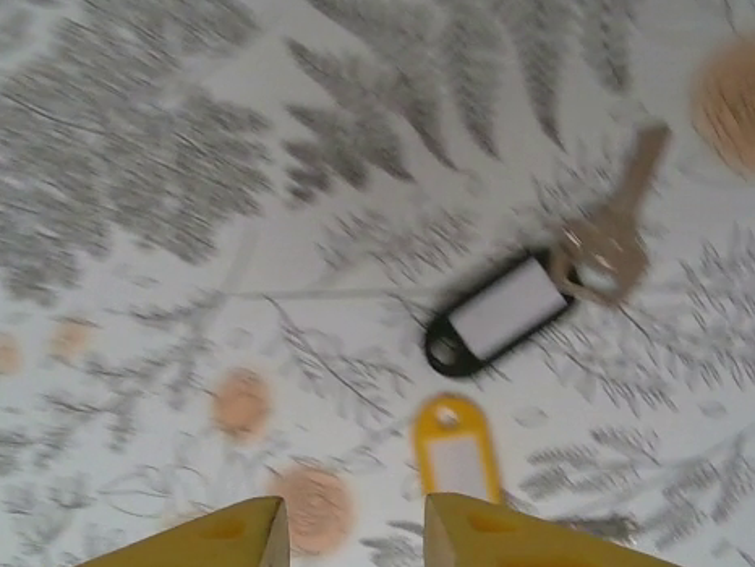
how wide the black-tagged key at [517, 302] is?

0.021 metres wide.

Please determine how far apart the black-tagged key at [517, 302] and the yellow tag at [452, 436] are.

Around 0.043 metres, point to point.

